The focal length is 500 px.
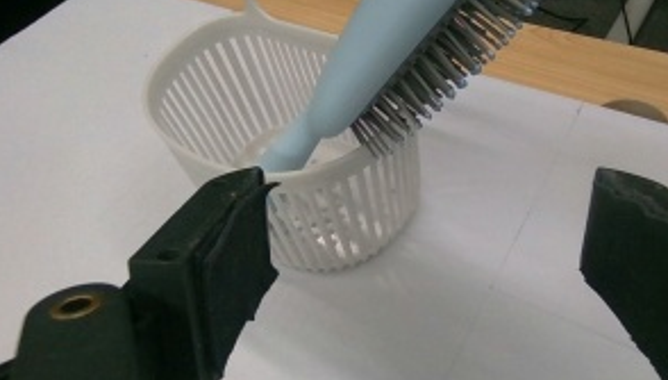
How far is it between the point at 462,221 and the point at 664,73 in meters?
0.21

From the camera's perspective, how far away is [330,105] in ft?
0.58

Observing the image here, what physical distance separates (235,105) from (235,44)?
38 mm

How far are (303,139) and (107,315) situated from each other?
6.42 inches

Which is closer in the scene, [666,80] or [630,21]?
[666,80]

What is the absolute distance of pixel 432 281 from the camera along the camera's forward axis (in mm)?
256

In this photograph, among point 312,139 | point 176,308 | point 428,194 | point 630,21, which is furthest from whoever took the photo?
point 630,21

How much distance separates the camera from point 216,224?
8.1cm

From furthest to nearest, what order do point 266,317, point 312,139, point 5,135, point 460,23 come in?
point 5,135, point 266,317, point 312,139, point 460,23

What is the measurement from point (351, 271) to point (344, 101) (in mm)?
125

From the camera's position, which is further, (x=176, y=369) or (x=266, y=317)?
(x=266, y=317)

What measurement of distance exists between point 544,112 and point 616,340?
155 mm

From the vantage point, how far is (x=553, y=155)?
0.29m

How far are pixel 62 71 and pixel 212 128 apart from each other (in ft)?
0.77

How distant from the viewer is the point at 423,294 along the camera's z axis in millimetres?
253

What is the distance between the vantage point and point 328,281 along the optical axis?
27.0 centimetres

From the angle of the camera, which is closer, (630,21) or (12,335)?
(12,335)

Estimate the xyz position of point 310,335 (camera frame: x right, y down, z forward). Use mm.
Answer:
(-11, 74, 253)

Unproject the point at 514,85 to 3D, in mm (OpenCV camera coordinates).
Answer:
(127, -73, 335)

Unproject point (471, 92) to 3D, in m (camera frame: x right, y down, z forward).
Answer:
(0.097, -0.069, 0.339)

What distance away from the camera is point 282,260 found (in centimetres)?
26.6

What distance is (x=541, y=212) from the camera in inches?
10.50

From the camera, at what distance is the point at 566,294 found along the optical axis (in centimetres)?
23.5
